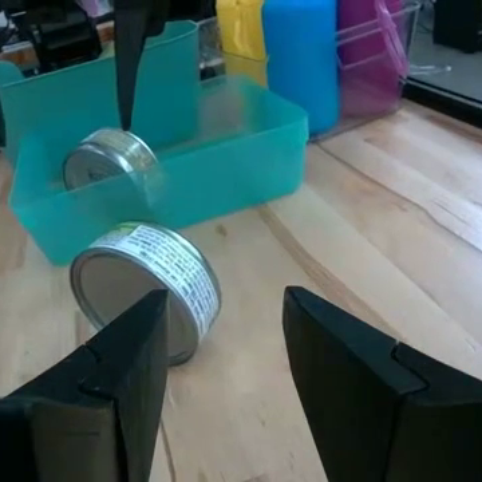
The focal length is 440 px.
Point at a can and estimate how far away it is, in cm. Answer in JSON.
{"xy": [143, 259], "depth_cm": 21.9}
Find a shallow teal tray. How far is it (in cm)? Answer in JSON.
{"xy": [229, 168], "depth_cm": 35.1}
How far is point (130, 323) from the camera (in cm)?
8.3
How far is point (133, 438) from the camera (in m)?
0.07
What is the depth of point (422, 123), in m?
0.45
